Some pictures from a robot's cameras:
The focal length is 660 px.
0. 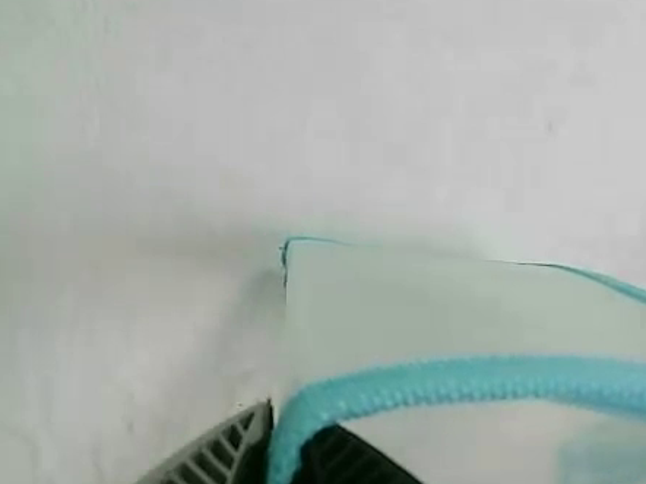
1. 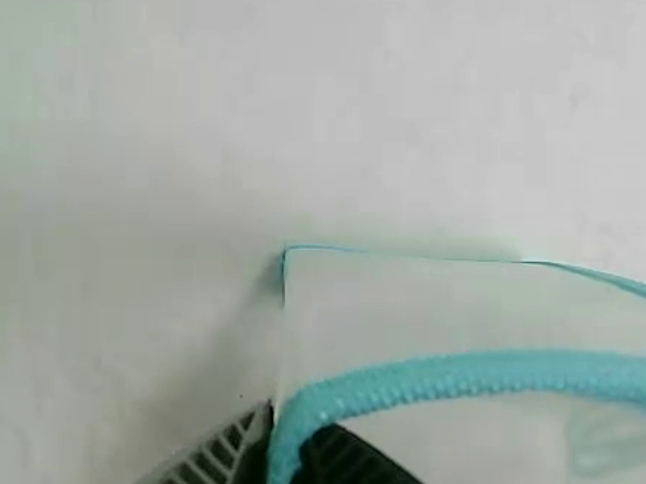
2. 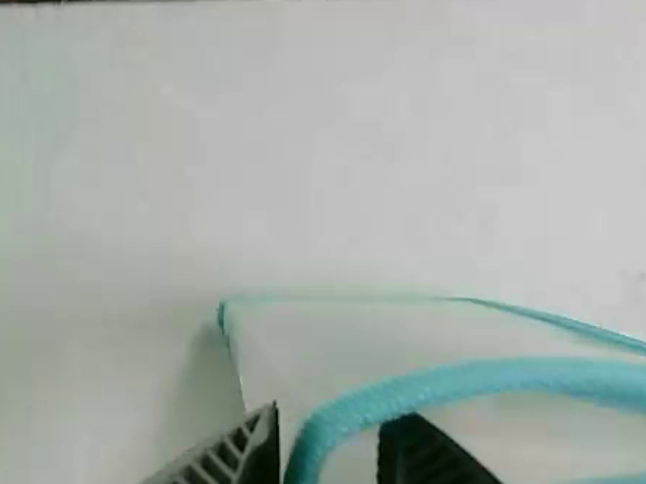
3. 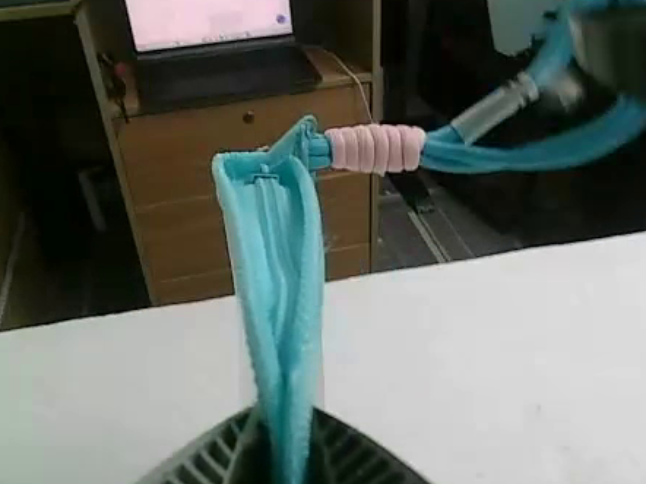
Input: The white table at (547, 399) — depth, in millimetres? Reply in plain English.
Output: 452 mm from the camera.
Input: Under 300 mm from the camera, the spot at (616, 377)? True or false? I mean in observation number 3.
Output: False.
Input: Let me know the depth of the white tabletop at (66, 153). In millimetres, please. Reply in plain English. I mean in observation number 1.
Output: The depth is 265 mm.
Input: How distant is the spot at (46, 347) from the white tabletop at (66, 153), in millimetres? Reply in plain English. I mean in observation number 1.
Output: Looks like 79 mm.
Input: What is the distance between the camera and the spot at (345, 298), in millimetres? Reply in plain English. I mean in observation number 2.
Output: It's roughly 340 mm from the lens.
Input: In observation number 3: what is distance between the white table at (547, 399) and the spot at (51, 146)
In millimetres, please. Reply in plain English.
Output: 1565 mm or so.
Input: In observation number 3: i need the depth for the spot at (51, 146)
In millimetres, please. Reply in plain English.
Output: Looks like 1716 mm.
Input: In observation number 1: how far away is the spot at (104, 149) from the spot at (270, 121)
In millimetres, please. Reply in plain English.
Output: Just about 67 mm.
